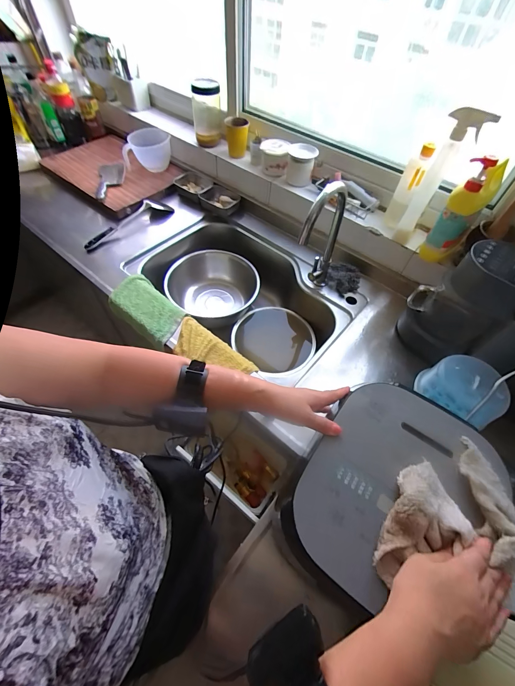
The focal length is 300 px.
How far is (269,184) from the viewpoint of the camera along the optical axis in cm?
97.1

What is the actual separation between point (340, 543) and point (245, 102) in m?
1.268

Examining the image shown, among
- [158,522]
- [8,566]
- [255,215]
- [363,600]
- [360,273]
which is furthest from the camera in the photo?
[255,215]

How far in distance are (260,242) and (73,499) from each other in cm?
93.2

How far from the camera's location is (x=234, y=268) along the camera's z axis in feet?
3.568

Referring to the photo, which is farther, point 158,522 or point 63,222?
point 63,222

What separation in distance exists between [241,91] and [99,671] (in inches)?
53.13

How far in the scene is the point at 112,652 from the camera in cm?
30.7

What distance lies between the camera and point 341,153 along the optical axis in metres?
0.904

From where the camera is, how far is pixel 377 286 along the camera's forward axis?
2.994 ft

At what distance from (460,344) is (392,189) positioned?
0.481 metres

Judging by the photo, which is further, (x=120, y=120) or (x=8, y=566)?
(x=120, y=120)

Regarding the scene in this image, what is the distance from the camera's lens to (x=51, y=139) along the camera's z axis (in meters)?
1.234

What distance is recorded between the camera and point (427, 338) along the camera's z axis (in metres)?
0.764

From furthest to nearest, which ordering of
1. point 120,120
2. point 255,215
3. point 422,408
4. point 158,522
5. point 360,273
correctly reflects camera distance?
point 120,120 → point 255,215 → point 360,273 → point 422,408 → point 158,522

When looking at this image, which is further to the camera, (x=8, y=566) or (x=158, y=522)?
(x=158, y=522)

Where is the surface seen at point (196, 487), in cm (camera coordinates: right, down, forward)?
(-9.1, 21.7, 44.8)

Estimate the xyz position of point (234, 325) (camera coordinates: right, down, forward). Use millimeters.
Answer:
(-74, -59, 988)

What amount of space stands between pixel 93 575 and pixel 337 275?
853 mm

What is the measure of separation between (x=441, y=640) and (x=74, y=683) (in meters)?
0.305

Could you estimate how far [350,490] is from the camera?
38.8 centimetres

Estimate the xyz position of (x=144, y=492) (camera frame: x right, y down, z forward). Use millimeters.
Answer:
(-155, 206, 412)

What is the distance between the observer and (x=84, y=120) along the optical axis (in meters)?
1.222
